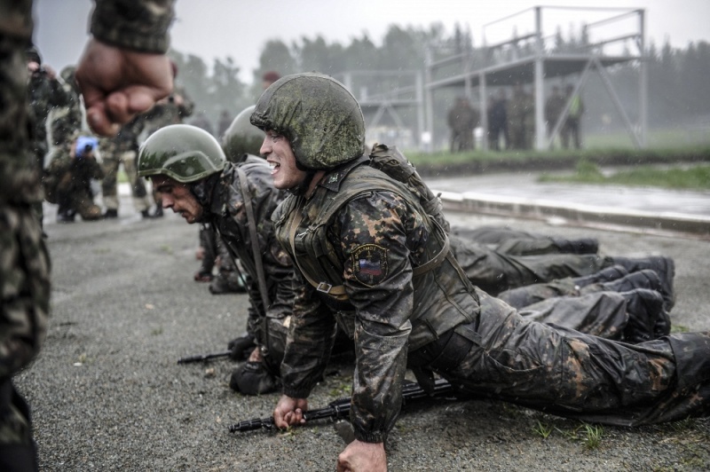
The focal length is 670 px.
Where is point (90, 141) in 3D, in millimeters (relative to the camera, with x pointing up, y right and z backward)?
(1435, -4023, -10117)

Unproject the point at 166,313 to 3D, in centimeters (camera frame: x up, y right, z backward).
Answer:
(-65, -159, -561)

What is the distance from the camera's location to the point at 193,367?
13.5 ft

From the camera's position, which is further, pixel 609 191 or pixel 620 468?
pixel 609 191

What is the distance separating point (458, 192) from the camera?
42.1ft

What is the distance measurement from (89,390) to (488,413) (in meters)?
2.25

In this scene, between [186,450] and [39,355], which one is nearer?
[186,450]

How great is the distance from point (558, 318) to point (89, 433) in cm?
241

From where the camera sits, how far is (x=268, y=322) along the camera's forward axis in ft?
11.8

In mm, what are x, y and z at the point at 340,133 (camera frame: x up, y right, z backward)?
(396, -57, -2574)

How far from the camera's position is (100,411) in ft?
11.4

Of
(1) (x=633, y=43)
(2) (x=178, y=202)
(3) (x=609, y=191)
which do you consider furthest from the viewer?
(1) (x=633, y=43)

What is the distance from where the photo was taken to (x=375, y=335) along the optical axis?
2357 mm

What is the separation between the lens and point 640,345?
2.87 m

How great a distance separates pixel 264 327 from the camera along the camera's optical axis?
360 centimetres

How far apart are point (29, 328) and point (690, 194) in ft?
35.2

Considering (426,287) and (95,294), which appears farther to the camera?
(95,294)

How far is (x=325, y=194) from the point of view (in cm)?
257

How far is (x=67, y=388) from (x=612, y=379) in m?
2.95

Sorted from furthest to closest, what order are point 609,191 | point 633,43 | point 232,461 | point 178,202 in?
point 633,43, point 609,191, point 178,202, point 232,461

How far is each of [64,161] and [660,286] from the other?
384 inches

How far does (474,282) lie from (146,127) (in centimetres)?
907

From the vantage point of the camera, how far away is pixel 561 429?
9.37ft
